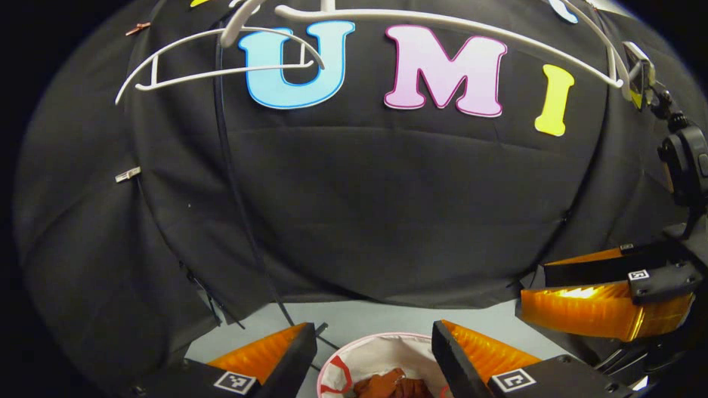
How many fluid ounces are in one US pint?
16 US fluid ounces
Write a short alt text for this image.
Wide-angle view past orange gripper fingers toward a black cloth backdrop decorated with colorful letters.
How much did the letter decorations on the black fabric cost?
The photo doesn't show what the letters cost, so I can't tell.
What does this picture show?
A robot gripper with orange fingers is held over a white round container with reddish-brown material inside, in front of a black fabric backdrop with colorful letters and white wire racks, while another orange-fingered gripper is visible at the right.
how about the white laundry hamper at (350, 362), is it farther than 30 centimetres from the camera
yep
